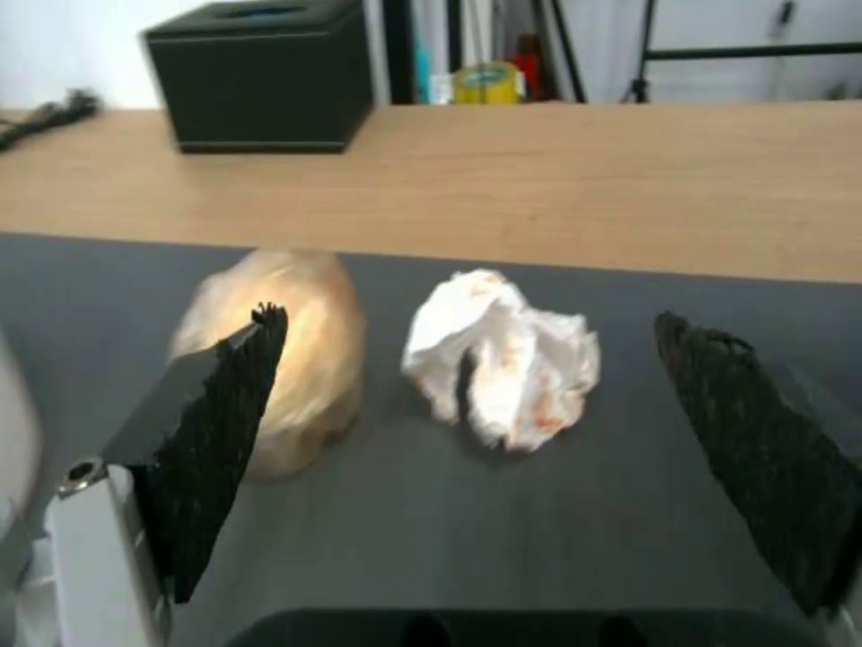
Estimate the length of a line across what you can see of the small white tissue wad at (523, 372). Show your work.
Actual span ≈ 9.0 cm
Opposite edges: (414, 318), (583, 403)
Apparent span = √((583 − 414)² + (403 − 318)²) = 189 px
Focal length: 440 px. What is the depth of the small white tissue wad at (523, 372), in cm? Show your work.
Depth = focal length × actual span ÷ apparent span = 440 × 9.0 ÷ 189 = 21.0 cm
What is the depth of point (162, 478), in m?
0.072
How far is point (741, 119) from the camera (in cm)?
45.4
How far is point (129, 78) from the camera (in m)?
0.606
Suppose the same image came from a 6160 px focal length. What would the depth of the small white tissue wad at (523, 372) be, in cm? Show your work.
Depth = focal length × actual span ÷ apparent span = 6160 × 9.0 ÷ 189 = 293.3 cm
